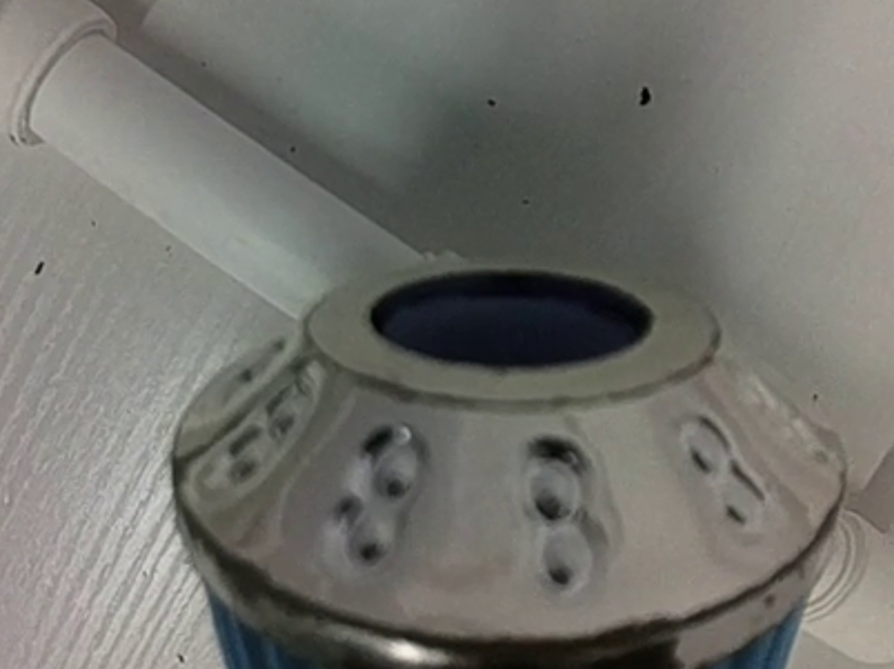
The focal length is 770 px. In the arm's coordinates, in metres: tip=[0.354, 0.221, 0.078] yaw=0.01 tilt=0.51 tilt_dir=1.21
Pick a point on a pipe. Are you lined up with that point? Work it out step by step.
Pipe: at (261, 221)
Going straight down, the gripper lands at: (439, 454)
Gap right in the picture ≈ -0.037 m
Gap up in the picture ≈ 0.053 m
Picture right, in the arm's axes = (cos(yaw), sin(yaw)) = (cos(0.01), sin(0.01)) = (1.000, 0.010)
Picture up, in the arm's axes = (-sin(yaw), cos(yaw)) = (-0.010, 1.000)
Move = gap right · picture right + gap up · picture up = -0.037 · (1.000, 0.010) + 0.053 · (-0.010, 1.000) = (-0.038, 0.053) m
New position = tip + move = (0.354, 0.221) + (-0.038, 0.053) = (0.316, 0.274) m
Distance to move = √((-0.038)² + 0.053²) = 0.065 m
Lined up (within 0.02 m)? 0.065 ≥ 0.02, so no
